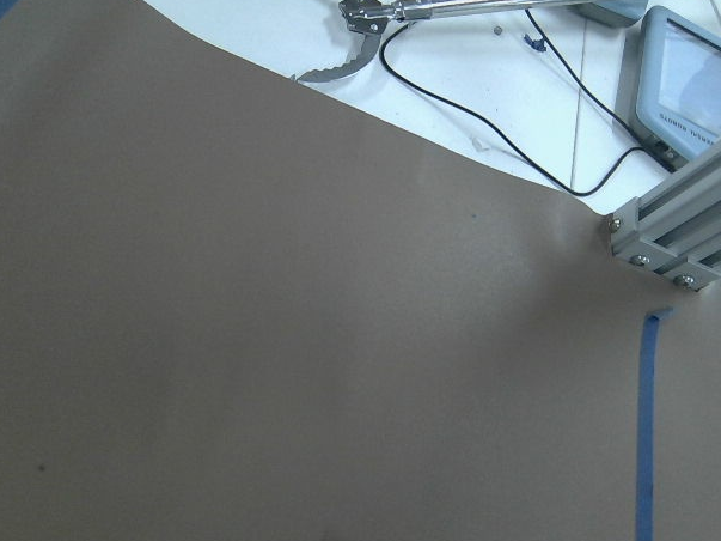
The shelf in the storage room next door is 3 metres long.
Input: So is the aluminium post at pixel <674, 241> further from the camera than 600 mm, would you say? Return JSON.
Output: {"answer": false}
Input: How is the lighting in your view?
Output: Rather dim, brighter towards the top
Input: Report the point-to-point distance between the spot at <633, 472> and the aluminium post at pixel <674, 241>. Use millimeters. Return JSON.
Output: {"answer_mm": 132}
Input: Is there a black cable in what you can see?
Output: Yes, there is.
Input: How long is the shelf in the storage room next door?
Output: The shelf in the storage room next door is 3 metres long.
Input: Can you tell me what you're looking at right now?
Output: I see a mostly bare brown surface with a strip of blue tape and a slotted metal bar at the right, and a white area with a black cable and some equipment at the top.
